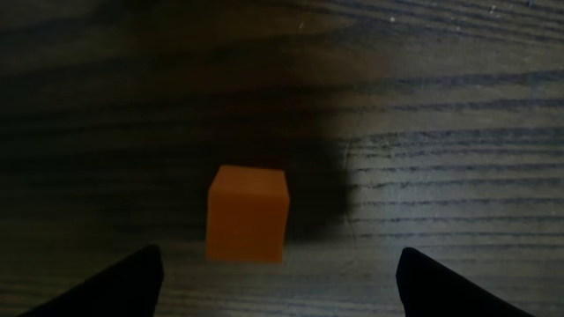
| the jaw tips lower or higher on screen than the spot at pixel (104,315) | Higher |
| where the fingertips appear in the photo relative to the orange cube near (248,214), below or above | Below |
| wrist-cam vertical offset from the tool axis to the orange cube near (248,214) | Up: 19 mm |
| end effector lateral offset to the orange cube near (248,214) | Left: 9 mm |
